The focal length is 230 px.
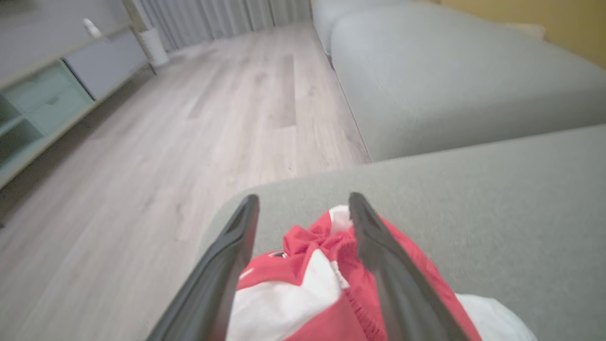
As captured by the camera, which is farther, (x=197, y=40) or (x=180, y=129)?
(x=197, y=40)

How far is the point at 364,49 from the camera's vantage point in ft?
2.771

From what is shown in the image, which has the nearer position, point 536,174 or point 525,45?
point 536,174

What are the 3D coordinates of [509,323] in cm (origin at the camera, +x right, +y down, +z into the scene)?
(16.2, 11.2, 17.2)

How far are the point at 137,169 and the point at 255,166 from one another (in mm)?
691

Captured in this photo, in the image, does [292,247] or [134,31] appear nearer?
[292,247]

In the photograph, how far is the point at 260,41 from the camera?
8.659 ft

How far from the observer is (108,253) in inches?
33.14

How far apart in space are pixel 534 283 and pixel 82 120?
279.0 centimetres

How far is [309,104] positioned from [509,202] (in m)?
1.203

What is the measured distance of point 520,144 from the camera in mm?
361

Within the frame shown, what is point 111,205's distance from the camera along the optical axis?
1.034 m

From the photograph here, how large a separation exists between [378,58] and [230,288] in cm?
85.3

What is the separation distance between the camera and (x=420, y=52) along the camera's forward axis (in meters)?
0.679

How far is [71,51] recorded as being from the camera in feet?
4.940

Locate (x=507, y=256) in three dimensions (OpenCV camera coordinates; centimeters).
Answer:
(21.1, 7.9, 23.0)

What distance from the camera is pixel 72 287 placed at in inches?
29.96
